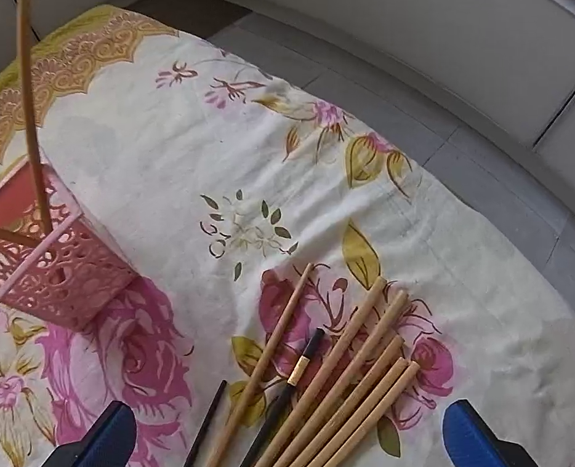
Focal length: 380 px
Question: For this image, determine the depth of the spot at (487,147).
(a) 152.1 cm
(b) 70.2 cm
(c) 32.4 cm
(d) 329.6 cm
Answer: b

Question: Measure how much further back the spot at (331,75) is relative to the spot at (245,414).
(a) 104.1 cm
(b) 56.2 cm
Answer: b

Question: Is it the case that the spot at (405,446) lies farther from the camera than the spot at (175,280)?
(a) No
(b) Yes
Answer: a

Question: So how far away from us is the spot at (157,209) in this picture?
(a) 14.6 cm
(b) 29.3 cm
Answer: b

Question: Distance of the spot at (34,410) relative to the spot at (175,280)?
(a) 8.5 cm
(b) 15.8 cm
Answer: b

Question: Estimate depth: the spot at (34,410).
(a) 11.6 cm
(b) 6.0 cm
(c) 22.5 cm
Answer: c

